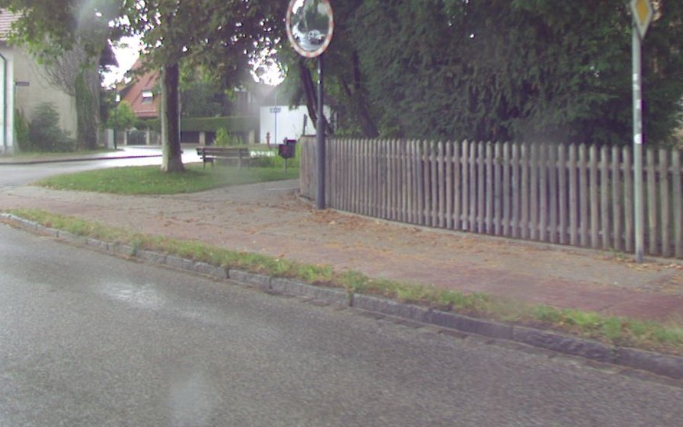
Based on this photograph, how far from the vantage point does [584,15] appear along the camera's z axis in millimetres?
7358

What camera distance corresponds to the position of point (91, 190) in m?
15.6

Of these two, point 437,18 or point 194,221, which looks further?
point 194,221

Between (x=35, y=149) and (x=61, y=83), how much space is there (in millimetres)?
4607

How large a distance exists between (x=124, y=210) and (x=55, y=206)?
69.1 inches

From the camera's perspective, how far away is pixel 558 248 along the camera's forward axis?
7.95 metres

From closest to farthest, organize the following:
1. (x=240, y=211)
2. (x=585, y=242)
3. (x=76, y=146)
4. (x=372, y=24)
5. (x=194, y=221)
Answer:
(x=585, y=242) → (x=372, y=24) → (x=194, y=221) → (x=240, y=211) → (x=76, y=146)

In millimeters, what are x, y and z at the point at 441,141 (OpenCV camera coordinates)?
(1177, -845, 9233)

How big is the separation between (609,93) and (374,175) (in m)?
2.98

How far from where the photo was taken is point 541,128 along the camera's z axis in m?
8.27

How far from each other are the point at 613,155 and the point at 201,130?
165 feet

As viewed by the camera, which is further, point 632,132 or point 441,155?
point 441,155

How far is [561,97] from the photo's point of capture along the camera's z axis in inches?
321

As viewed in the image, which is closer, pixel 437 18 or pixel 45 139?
pixel 437 18

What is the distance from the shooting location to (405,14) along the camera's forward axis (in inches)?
346

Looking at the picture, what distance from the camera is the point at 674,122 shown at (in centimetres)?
842

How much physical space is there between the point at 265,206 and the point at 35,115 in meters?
28.1

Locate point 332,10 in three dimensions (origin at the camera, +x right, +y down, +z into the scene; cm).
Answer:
(-12, -275, 1051)

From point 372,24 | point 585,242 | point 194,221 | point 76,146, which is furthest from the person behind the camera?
point 76,146

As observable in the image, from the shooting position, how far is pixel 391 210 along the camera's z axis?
975cm

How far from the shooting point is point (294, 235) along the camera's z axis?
9.06 m

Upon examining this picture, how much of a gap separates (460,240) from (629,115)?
2.15 meters

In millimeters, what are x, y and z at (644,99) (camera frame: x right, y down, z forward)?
(3057, -1136, 7972)
